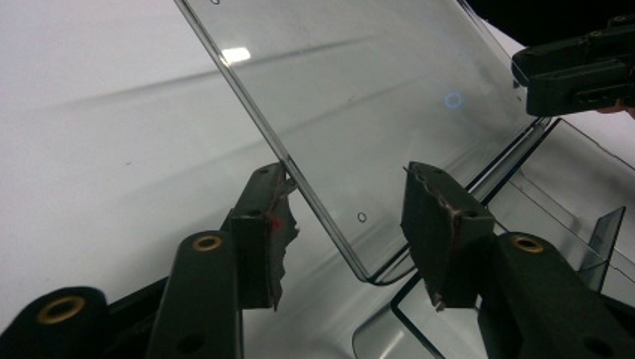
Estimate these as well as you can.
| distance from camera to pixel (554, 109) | 6.9 inches. |
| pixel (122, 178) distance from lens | 5.4 inches. |
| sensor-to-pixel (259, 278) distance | 2.8 inches. |
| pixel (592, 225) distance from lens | 7.9 inches. |
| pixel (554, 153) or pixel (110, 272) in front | Pixel (110, 272). |
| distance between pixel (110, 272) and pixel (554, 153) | 9.6 inches. |
